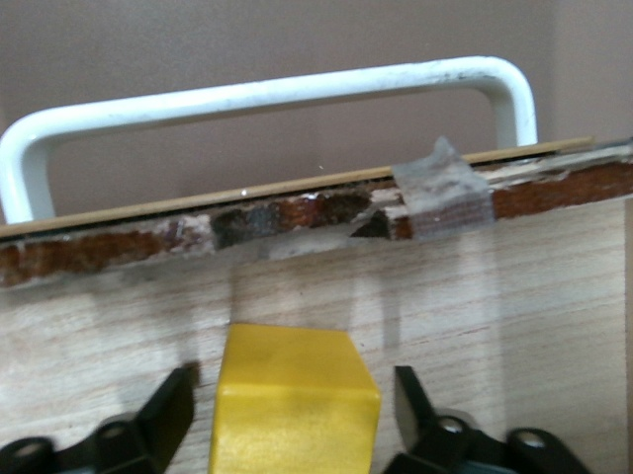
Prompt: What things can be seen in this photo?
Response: There is a bar handle, a pale board with a worn edge, a piece of tape, a yellow block and two black gripper fingers.

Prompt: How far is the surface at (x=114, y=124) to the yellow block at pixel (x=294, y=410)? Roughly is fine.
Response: Around 97 mm.

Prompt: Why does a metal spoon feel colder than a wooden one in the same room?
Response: Metal conducts heat away from your hand faster than wood does.

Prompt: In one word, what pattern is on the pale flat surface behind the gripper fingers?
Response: Woodgrain

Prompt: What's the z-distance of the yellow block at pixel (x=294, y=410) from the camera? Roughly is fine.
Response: Around 113 mm.

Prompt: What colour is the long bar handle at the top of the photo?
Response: White, with some dark scuffs

